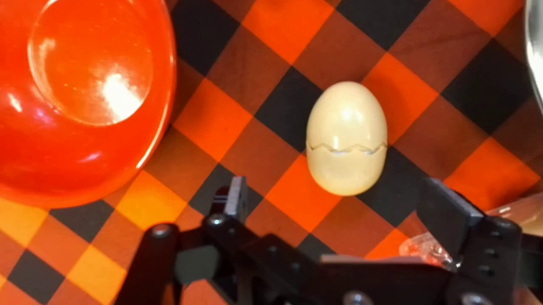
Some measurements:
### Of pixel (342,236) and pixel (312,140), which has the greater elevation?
pixel (312,140)

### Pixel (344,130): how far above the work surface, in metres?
0.036

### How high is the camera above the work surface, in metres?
0.201

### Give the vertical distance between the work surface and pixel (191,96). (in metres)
0.000

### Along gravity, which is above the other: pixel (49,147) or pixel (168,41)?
pixel (168,41)

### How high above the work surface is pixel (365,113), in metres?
0.032

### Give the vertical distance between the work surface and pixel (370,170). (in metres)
0.037

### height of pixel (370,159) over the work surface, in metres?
0.037

